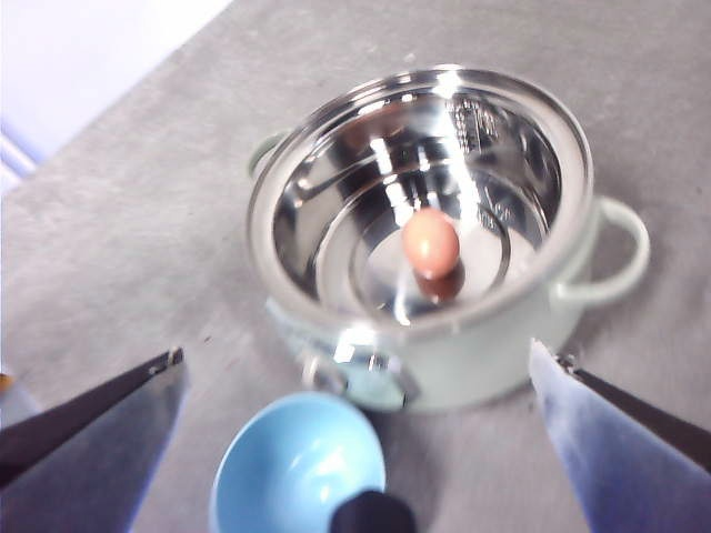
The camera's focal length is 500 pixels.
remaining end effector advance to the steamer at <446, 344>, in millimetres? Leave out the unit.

130

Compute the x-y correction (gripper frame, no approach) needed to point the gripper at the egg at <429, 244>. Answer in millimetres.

right by 48 / down by 47

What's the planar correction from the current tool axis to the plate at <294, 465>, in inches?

left by 2.0 / down by 8.1

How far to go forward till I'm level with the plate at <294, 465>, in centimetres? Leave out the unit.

18.2

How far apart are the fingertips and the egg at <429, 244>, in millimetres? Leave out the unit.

242

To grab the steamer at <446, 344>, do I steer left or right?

right

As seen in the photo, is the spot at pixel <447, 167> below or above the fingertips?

above

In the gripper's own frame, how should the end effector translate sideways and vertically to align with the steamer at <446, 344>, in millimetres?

right by 46 / down by 71

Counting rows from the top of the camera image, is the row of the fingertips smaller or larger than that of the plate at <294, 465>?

smaller

